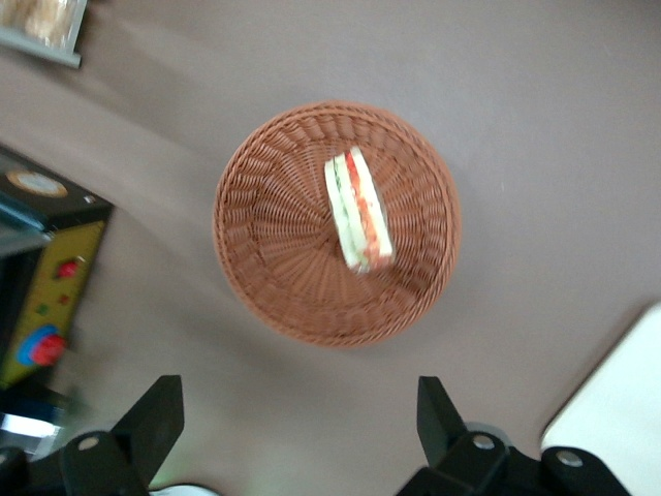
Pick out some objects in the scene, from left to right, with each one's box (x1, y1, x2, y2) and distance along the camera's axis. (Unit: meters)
- black yellow control box: [0, 147, 113, 389], 0.438 m
- brown wicker basket: [213, 101, 461, 347], 0.522 m
- wrapped sandwich: [324, 147, 395, 273], 0.419 m
- white board: [541, 304, 661, 496], 0.541 m

